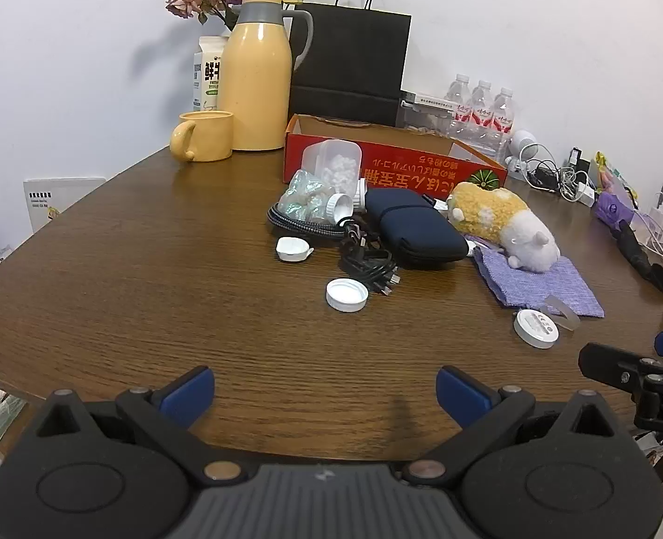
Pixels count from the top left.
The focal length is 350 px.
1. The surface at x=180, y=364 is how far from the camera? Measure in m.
approximately 0.186 meters
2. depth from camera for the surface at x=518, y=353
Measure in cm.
approximately 22.9 centimeters
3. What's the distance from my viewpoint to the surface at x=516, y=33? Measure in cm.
approximately 66.7 centimeters
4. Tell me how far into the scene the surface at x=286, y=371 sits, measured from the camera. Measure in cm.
approximately 19.4 centimeters
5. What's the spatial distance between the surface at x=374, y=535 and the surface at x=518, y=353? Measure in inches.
approximately 9.0 inches
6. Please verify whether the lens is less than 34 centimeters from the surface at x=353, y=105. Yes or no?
no
